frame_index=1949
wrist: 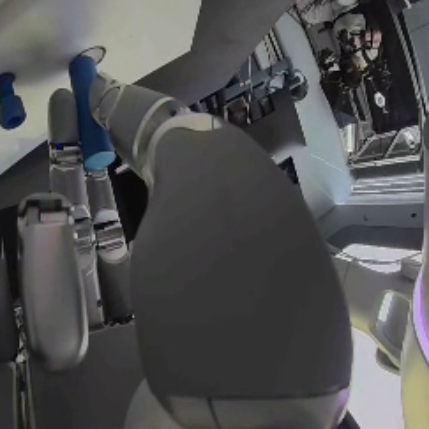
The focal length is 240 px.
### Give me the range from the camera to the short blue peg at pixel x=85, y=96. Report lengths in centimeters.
9.6 cm

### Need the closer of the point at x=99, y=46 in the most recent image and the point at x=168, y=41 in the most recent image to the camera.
the point at x=99, y=46 in the most recent image

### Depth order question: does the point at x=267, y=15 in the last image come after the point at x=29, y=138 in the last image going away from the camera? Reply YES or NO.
YES

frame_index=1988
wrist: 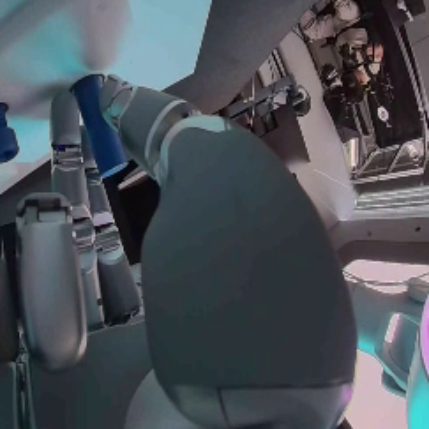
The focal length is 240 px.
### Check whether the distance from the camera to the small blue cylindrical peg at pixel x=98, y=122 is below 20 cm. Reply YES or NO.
YES

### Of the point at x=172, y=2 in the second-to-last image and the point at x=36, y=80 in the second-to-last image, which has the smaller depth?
the point at x=36, y=80 in the second-to-last image

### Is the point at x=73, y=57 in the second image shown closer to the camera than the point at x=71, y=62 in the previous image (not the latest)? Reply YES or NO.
YES

